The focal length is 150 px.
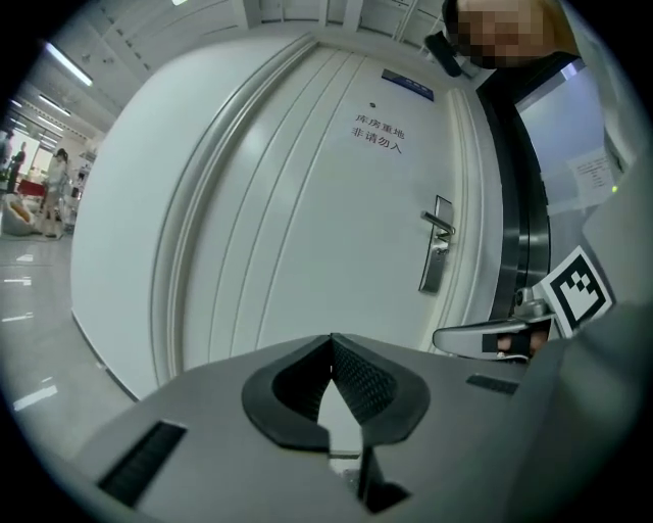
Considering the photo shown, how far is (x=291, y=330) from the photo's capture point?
0.41 m

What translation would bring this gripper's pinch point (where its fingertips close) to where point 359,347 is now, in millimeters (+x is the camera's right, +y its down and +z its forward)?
(10, -4, -30)

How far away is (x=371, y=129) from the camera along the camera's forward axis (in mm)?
432

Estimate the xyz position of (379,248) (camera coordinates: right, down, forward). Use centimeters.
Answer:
(14.5, -3.3, 42.6)

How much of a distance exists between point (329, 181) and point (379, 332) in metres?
0.47

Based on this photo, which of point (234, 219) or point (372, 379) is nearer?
point (372, 379)

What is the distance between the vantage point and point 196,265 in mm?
387

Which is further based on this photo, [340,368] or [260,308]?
[260,308]

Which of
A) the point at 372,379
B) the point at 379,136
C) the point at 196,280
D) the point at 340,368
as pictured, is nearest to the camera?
the point at 372,379

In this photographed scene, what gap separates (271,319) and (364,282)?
0.28m

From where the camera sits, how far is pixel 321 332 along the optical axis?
0.41 m

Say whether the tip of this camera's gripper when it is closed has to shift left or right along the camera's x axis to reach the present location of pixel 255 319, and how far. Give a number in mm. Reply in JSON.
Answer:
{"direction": "left", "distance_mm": 213}

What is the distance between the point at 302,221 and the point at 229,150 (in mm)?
348

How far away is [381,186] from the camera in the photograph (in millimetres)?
430

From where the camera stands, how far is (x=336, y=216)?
16.50 inches

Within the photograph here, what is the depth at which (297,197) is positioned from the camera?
0.41 m

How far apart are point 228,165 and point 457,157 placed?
2.775 feet

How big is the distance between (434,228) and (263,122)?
67.4 cm

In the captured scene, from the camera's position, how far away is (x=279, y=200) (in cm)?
40.9

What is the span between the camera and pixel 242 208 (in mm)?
401

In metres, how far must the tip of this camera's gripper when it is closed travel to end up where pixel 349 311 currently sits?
0.32

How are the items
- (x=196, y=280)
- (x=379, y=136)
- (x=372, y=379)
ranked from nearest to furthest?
(x=372, y=379)
(x=196, y=280)
(x=379, y=136)

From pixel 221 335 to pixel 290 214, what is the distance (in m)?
0.42

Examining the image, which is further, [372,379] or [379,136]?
[379,136]

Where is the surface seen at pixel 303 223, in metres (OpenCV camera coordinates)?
(-0.067, -0.101, 0.413)

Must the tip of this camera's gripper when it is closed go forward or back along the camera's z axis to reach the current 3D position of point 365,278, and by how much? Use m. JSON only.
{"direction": "forward", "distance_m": 0.312}

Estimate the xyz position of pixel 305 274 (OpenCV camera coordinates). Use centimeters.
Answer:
(-6.0, 3.8, 41.1)
